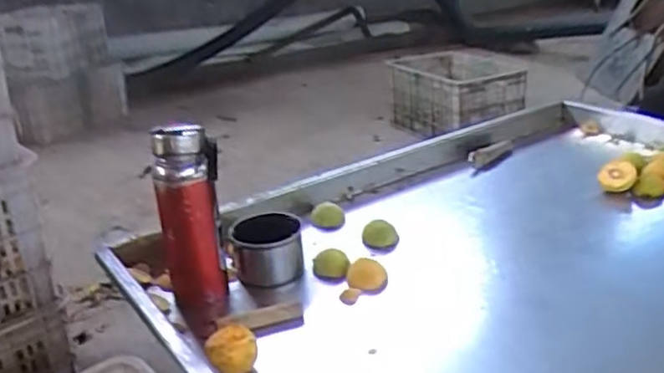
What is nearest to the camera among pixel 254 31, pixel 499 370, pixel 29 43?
pixel 499 370

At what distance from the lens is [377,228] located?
3.400ft

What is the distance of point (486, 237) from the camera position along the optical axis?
106.9cm

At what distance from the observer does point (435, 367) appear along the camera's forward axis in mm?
857

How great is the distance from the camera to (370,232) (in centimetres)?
103.8

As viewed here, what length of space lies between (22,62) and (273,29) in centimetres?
104.8

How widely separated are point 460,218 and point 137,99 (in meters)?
1.809

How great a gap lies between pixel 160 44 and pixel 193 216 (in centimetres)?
203.7

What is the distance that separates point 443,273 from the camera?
3.165ft

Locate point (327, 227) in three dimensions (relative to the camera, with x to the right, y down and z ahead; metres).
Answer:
(-0.008, 0.070, 1.116)

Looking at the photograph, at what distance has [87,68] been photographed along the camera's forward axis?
249.5cm

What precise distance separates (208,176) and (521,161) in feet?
2.569

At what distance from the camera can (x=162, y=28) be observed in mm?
2691

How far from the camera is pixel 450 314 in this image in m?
0.901

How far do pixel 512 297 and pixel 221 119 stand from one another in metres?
1.955

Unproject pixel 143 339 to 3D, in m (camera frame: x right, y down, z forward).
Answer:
(-0.412, 0.335, 1.437)

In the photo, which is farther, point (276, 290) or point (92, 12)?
point (92, 12)

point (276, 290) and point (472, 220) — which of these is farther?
point (472, 220)

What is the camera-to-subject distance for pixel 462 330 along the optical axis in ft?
2.886

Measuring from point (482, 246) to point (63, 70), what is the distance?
195.1 centimetres

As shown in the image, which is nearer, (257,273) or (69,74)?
(257,273)

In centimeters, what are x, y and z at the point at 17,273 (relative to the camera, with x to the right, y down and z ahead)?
(-50.5, 13.9, 105.6)

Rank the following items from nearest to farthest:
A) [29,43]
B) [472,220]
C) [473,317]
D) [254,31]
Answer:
1. [473,317]
2. [472,220]
3. [29,43]
4. [254,31]
